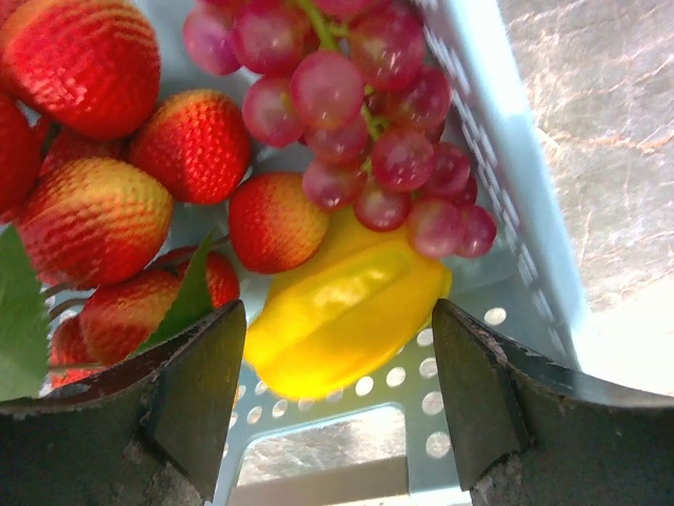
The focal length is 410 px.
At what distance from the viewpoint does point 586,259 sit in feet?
0.554

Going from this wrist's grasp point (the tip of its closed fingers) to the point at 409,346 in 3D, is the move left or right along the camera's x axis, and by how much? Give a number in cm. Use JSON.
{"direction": "right", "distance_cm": 3.0}

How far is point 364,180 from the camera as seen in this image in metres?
0.125

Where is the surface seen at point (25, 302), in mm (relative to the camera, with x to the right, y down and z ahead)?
(-69, 11, 89)

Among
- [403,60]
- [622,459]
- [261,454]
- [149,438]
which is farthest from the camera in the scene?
[261,454]

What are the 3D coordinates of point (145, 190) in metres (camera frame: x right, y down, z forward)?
(-0.056, -0.018, 0.116)

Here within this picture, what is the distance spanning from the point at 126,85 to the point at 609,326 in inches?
8.35

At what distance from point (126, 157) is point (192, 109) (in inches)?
0.99

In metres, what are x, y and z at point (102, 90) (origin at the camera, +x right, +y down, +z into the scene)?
(-0.061, -0.041, 0.103)

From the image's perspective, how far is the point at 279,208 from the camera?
5.29 inches

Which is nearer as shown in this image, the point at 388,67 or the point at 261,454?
the point at 388,67

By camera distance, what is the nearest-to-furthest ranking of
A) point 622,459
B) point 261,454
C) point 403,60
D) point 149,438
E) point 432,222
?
point 622,459, point 149,438, point 403,60, point 432,222, point 261,454

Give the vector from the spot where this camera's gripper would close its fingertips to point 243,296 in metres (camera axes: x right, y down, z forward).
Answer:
(-0.042, 0.000, 0.032)

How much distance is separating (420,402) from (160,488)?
97mm

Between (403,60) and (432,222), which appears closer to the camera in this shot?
(403,60)

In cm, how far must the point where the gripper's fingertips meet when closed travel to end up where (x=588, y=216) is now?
10.3

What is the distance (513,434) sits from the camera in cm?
7.7

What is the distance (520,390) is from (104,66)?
4.72 inches

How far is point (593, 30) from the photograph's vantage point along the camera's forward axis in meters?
0.123

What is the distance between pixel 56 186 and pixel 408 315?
0.354 ft

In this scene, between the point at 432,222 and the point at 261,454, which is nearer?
the point at 432,222

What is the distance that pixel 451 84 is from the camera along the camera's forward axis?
0.113m

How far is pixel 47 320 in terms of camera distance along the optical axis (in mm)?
94

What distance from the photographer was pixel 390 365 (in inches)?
6.66

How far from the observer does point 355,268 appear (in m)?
0.134

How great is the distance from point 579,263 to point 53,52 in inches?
7.46

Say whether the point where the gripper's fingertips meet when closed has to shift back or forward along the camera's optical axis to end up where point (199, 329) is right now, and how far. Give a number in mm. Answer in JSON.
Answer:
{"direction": "back", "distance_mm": 40}
